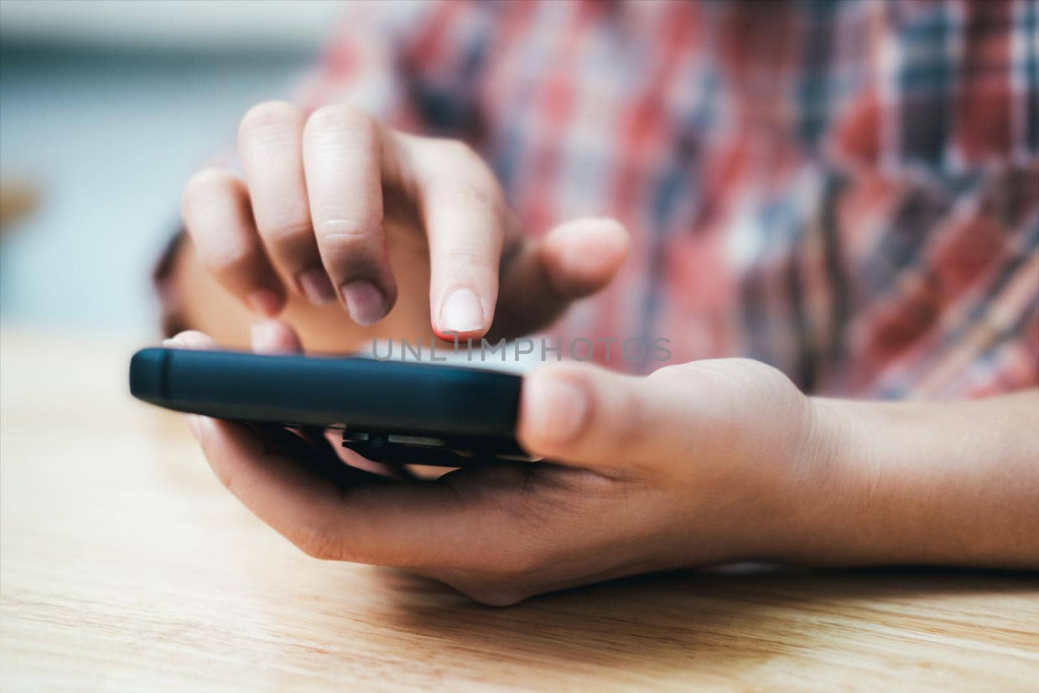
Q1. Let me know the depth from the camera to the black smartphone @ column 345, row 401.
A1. 21.3 cm.

